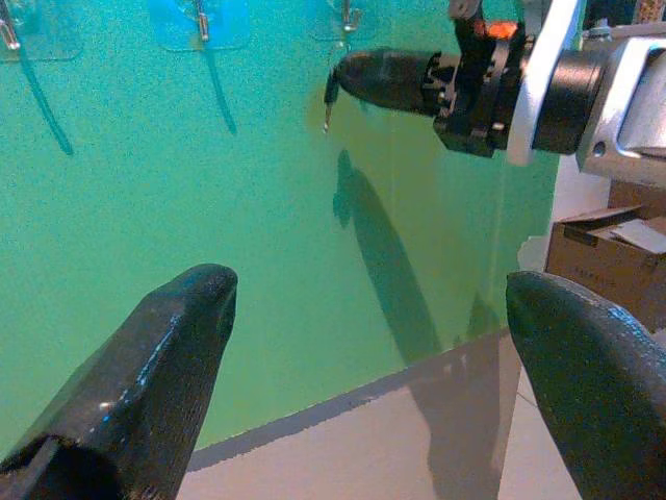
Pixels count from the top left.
- Give me the range from the camera to point column 344, row 301.
- Around 36.3 cm.
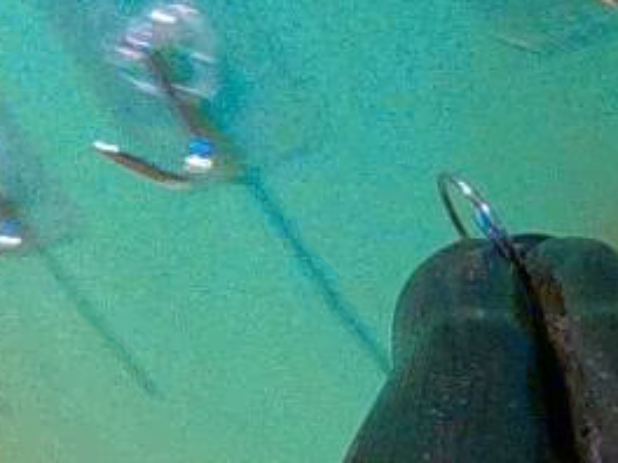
- Give me the range from the camera to point column 38, row 136.
- Around 21.2 cm.
